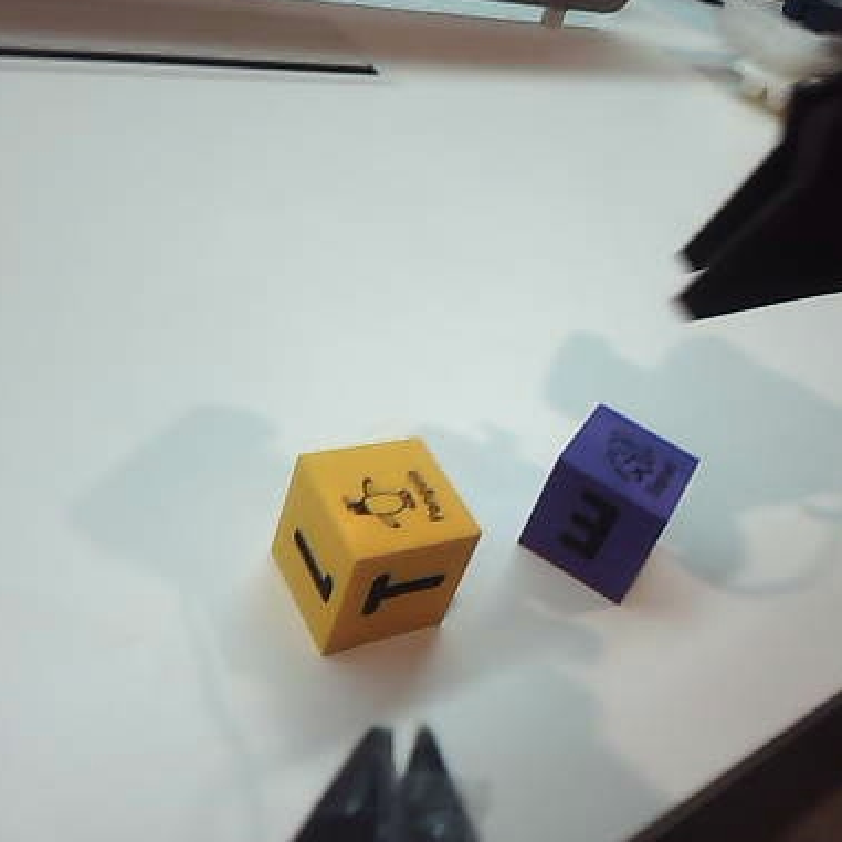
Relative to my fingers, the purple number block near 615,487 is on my right.
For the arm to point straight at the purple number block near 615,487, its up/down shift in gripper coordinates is 0.16 meters down.
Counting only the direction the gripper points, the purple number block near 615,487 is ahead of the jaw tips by 0.26 meters.
